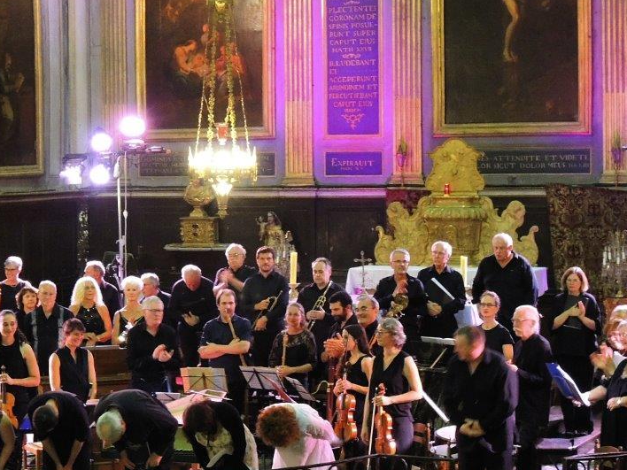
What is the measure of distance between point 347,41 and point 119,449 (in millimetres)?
10924

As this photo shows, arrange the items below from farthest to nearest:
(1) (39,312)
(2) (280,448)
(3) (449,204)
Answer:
1. (3) (449,204)
2. (1) (39,312)
3. (2) (280,448)

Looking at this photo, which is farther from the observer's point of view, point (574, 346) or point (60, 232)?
point (60, 232)

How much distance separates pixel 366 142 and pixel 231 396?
8.45m

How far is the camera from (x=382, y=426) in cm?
1007

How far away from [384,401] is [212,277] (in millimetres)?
9593

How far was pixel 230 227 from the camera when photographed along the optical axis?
19.8m

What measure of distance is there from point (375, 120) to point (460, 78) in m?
1.21

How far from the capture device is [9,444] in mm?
9265

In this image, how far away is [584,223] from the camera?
1821cm

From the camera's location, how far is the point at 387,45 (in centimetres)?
1932

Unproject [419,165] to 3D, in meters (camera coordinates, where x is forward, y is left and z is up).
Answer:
(19.18, -1.33, 0.88)

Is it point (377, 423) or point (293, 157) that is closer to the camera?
point (377, 423)

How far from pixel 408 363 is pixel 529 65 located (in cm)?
950

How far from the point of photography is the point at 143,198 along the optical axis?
20.0m

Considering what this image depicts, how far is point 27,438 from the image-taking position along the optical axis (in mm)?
12025

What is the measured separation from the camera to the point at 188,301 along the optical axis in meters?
13.5

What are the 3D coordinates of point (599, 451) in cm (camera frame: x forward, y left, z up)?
(1015, -188, -143)

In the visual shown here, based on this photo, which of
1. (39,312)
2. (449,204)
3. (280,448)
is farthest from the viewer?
(449,204)

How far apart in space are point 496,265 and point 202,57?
7.86 m

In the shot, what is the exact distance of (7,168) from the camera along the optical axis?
62.1ft

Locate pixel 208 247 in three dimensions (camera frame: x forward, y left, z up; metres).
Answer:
(19.19, 1.33, -0.16)
